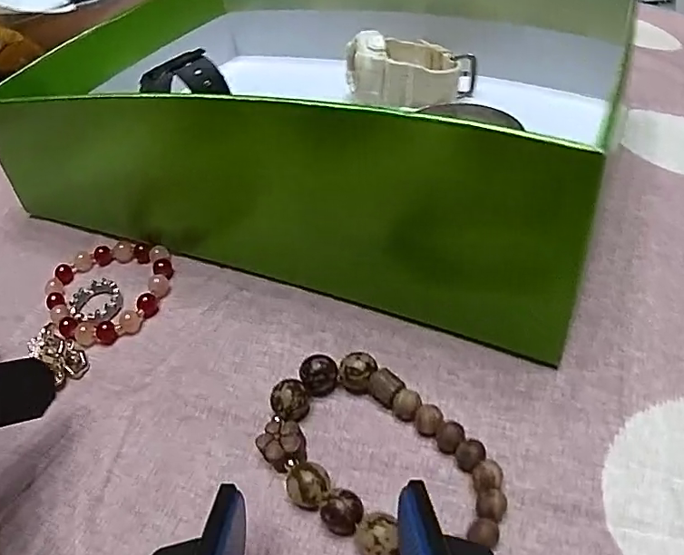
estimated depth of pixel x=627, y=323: 169 mm.
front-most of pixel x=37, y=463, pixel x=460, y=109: Pixel x=37, y=463.
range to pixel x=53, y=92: 267 mm.
